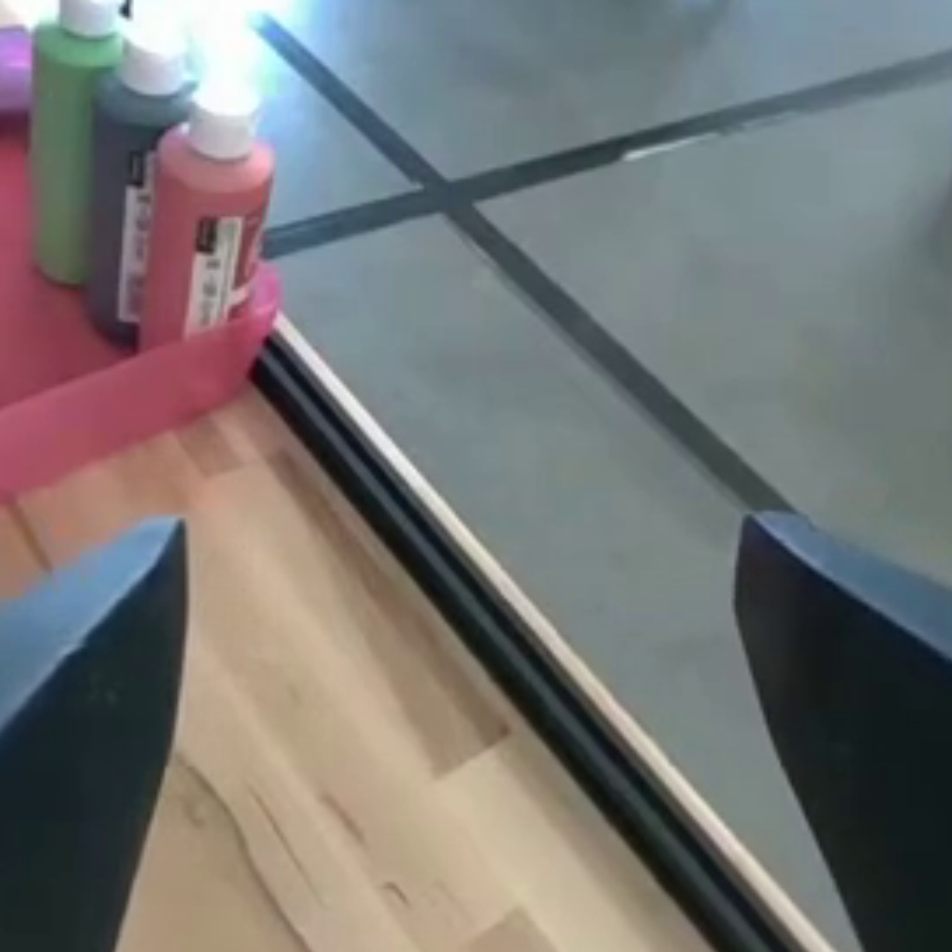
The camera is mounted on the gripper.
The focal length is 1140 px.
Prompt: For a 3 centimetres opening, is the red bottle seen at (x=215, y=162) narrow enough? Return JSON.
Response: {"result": false}

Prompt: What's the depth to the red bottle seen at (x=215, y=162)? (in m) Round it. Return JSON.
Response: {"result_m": 0.47}

